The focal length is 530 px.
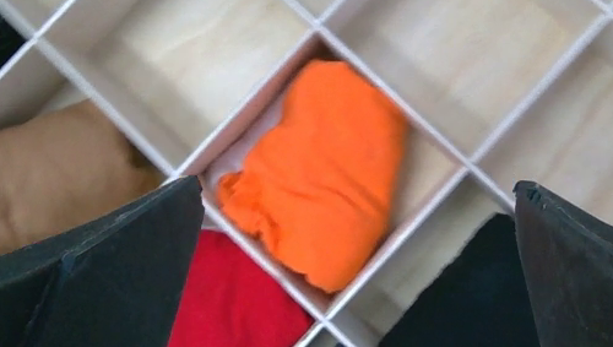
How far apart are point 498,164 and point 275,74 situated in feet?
0.46

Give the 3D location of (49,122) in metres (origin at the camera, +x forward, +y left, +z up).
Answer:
(0.320, 0.144, 0.030)

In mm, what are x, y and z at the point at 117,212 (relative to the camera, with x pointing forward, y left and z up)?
(121, 40, -8)

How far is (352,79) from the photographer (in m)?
0.28

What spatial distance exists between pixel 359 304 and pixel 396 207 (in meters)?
0.06

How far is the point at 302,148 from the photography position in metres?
0.28

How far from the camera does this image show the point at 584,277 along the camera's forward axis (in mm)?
94

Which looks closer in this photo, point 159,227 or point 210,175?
point 159,227

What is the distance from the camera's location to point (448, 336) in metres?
0.28

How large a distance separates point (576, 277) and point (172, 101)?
28.6 cm

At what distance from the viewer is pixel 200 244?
0.30m

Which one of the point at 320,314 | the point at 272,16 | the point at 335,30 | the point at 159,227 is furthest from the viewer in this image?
the point at 272,16

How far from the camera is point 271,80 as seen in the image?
28.9 centimetres

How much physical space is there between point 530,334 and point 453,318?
1.55 inches

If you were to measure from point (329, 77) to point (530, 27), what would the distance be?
0.13 m

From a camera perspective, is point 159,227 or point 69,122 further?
point 69,122

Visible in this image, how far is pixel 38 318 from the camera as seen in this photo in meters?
0.09

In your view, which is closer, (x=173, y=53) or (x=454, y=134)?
(x=454, y=134)

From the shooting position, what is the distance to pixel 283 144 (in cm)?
28.9

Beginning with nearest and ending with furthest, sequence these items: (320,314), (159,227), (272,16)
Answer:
(159,227) < (320,314) < (272,16)

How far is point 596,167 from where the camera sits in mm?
298

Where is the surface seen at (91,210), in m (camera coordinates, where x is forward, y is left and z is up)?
(0.314, 0.117, -0.019)

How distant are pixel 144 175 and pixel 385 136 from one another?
0.14 m
